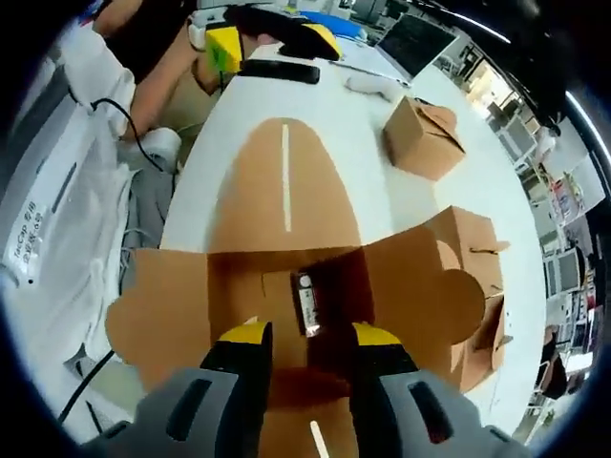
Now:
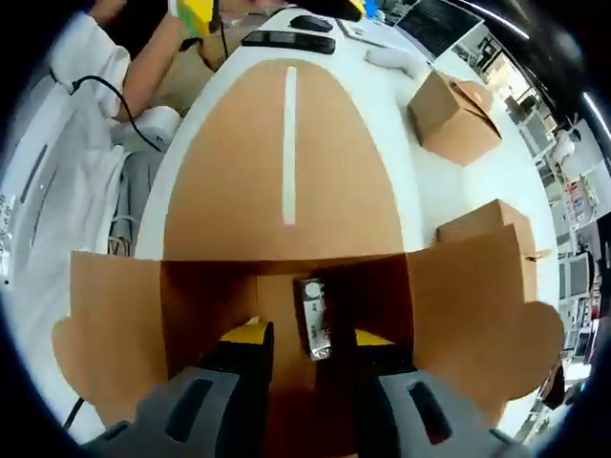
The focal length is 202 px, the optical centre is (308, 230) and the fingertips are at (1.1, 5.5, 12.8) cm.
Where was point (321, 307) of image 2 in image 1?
[312, 294]
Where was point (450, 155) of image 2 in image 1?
[422, 171]
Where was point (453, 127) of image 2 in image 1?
[421, 148]
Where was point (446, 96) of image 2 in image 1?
[413, 122]
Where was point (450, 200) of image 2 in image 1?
[421, 212]
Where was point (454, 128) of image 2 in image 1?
[422, 149]
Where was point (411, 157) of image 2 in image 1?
[384, 176]
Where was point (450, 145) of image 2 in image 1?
[421, 163]
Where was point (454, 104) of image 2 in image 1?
[419, 129]
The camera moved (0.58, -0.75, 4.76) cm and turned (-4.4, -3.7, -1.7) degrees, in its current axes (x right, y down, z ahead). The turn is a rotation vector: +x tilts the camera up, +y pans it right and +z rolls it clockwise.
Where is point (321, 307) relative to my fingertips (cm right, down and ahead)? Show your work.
Same point in image 1: (312, 294)
Lens distortion: small
With the camera's turn undone = (312, 294) rotated by (4.4, 3.7, 1.7) degrees = (323, 278)
Disparity in y = 278 - 307 = -29 px
Pixels from centre = 278 - 230 = 48 px
Depth = (focal length * move down - pixels from centre * move ahead) / disparity = (202 * (-0.75) - 48 * 4.76) / (-29) = (-151.5 - 228.48) / (-29) = -379.98 / (-29) = 13.1 cm
Right of the camera: about 0.9 cm
Down from the camera: about 5.3 cm
Offset = (right, down, depth) - fingertips = (0.9, 5.3, 13.1) - (1.1, 5.5, 12.8) = (-0.2, -0.2, 0.3) cm
Between the fingers? yes
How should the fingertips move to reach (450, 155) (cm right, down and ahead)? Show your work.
Same point in image 1: (422, 171)
Lens distortion: too large to triangulate
Depth by eye: about 20.6 cm
Right of the camera: about 18.8 cm
Down from the camera: about -10.1 cm
Offset = (right, down, depth) - fingertips = (18.8, -10.1, 20.6) - (1.1, 5.5, 12.8) = (17.7, -15.6, 7.8) cm
Between the fingers? no
